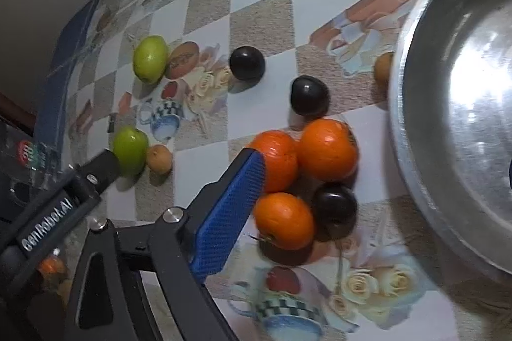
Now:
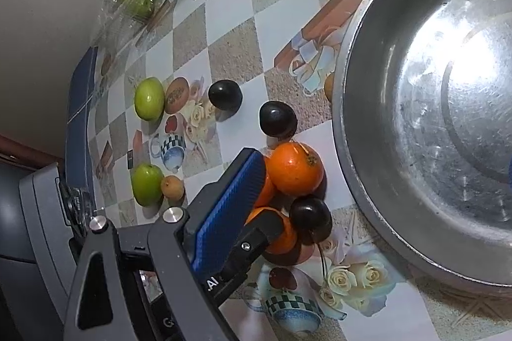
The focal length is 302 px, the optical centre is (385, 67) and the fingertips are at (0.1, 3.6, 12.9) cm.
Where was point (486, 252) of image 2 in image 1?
out of view
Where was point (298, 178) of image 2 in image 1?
[336, 158]
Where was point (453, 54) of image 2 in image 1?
[505, 56]
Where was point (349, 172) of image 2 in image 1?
[404, 155]
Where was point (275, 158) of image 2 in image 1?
[310, 133]
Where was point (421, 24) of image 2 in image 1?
[477, 23]
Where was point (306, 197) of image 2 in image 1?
[334, 184]
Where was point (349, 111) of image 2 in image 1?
[406, 92]
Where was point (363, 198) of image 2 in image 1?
[418, 186]
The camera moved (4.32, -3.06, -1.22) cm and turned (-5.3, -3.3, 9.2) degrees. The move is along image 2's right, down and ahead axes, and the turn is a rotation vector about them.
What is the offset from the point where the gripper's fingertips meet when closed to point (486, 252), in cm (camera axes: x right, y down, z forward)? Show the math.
Same point in image 1: out of view, so can't triangulate
Depth by eye ≈ 14.3 cm
Right of the camera ≈ 5.8 cm
Down from the camera ≈ 10.7 cm
From the fingertips = (right, down, depth) − fingertips = (5.8, 10.7, 14.3) − (0.1, 3.6, 12.9) = (5.7, 7.1, 1.4) cm
Is that point where the fingertips would close? no
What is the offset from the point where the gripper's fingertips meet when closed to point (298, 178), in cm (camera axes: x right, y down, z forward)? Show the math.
Same point in image 1: (336, 158)
Lens distortion: too large to triangulate
Depth by eye ≈ 17.3 cm
Right of the camera ≈ -5.3 cm
Down from the camera ≈ 6.9 cm
From the fingertips = (right, down, depth) − fingertips = (-5.3, 6.9, 17.3) − (0.1, 3.6, 12.9) = (-5.4, 3.3, 4.4) cm
Is that point where the fingertips would close? no
